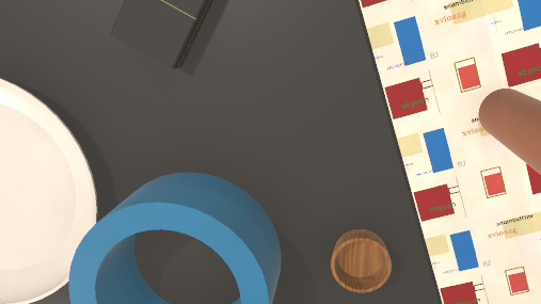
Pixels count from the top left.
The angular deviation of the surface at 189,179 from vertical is 0°.
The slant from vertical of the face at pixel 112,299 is 0°.
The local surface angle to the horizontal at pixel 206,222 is 1°.
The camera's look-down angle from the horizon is 72°.
